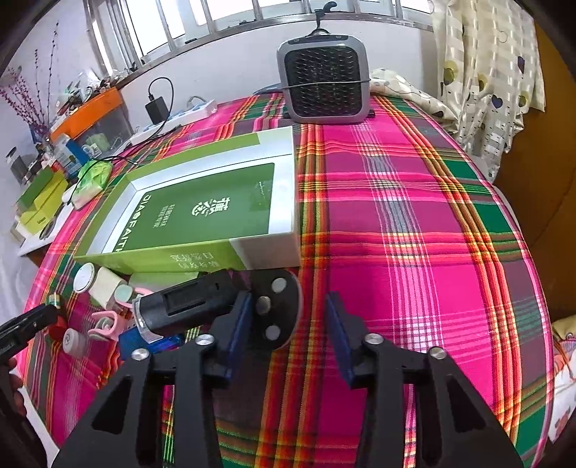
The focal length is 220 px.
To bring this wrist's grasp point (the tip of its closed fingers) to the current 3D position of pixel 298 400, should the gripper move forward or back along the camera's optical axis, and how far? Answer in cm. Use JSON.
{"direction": "back", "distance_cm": 3.3}

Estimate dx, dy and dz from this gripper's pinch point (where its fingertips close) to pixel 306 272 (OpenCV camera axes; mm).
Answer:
(12, -17, 15)

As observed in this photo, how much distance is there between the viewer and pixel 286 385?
10.3 centimetres

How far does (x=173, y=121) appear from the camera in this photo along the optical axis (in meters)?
0.422

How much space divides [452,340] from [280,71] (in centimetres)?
33.3

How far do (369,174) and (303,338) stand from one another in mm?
159

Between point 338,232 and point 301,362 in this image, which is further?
point 338,232

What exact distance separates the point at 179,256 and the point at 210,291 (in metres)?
0.037

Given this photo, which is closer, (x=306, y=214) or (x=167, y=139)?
(x=306, y=214)

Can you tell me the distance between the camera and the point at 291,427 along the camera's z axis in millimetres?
87

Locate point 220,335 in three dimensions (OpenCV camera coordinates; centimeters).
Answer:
(-2.7, 3.8, 8.1)

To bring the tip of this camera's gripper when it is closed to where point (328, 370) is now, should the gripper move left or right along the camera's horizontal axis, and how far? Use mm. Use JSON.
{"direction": "right", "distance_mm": 22}

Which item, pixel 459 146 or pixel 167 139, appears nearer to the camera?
pixel 459 146

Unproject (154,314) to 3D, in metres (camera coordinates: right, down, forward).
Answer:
(-0.076, 0.042, 0.107)

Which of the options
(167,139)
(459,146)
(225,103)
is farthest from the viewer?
(225,103)

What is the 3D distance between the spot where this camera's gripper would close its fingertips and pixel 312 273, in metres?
0.026

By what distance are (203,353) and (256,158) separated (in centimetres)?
21.5

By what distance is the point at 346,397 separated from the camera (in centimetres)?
9.2

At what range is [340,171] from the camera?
0.205m

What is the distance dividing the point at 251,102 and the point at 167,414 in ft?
1.805

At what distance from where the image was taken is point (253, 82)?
0.530 m

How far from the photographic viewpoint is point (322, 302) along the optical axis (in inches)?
5.10

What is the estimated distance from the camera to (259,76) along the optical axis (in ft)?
1.693

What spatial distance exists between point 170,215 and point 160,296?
124 millimetres

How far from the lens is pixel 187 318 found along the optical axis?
113mm

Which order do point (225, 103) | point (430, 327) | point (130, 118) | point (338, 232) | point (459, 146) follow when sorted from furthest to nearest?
point (130, 118) > point (225, 103) > point (459, 146) > point (338, 232) > point (430, 327)

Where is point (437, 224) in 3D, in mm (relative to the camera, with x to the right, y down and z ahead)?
(120, -14, 146)
